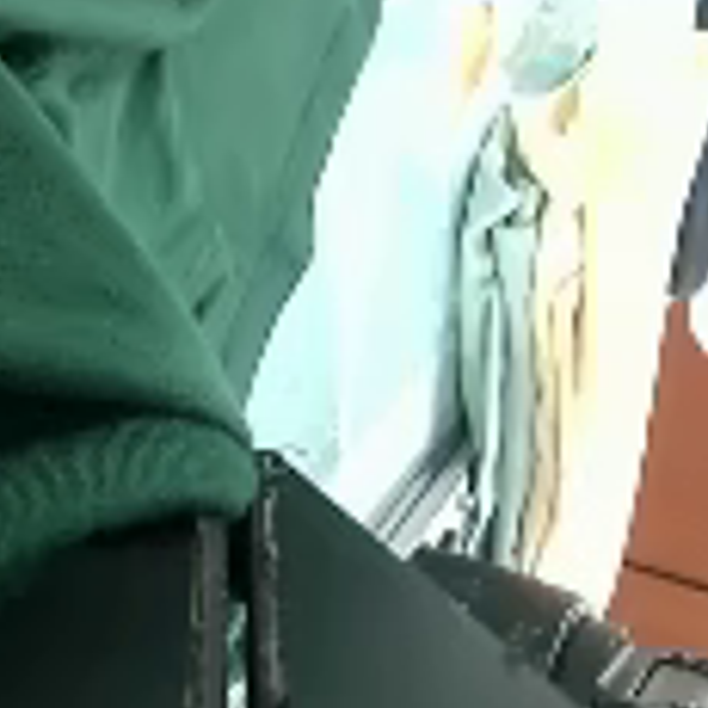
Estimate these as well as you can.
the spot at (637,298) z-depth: 67.4 cm
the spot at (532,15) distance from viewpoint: 64.9 cm
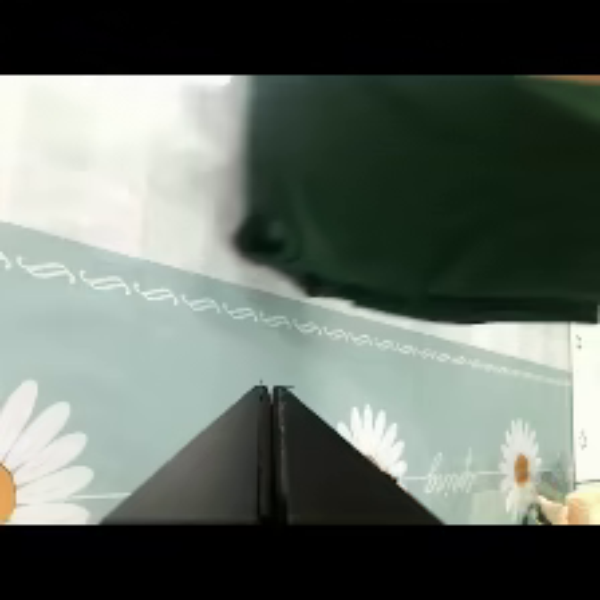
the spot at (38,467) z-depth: 31.3 cm
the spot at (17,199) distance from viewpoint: 31.8 cm
